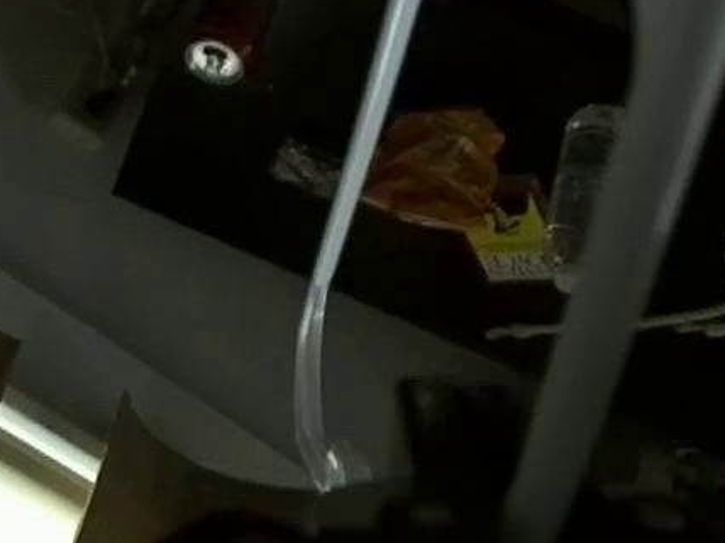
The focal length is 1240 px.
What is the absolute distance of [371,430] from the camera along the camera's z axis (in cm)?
172.5

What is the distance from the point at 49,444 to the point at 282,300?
46.1 cm

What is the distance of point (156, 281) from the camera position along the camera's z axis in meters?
1.604

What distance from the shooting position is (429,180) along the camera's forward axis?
1.191m

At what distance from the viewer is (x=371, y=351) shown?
1.756m

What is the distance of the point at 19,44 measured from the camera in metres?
1.582

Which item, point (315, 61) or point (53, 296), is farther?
point (53, 296)

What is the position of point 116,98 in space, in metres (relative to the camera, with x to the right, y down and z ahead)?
(-0.324, -0.226, 1.608)

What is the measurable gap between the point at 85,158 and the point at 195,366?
1.010ft

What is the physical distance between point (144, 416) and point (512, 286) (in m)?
0.466

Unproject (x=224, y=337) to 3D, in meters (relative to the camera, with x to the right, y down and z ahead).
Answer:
(-0.187, 0.089, 1.652)

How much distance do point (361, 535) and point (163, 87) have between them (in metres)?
1.221

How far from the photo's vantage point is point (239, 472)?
1.564 metres

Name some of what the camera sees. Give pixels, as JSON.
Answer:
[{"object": "hanger", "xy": [636, 215]}]

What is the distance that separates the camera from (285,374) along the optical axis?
1702 millimetres

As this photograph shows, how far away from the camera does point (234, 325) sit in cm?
166.8

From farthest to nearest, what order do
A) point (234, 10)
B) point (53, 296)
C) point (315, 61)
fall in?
point (53, 296)
point (315, 61)
point (234, 10)

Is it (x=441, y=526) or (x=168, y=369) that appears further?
(x=168, y=369)
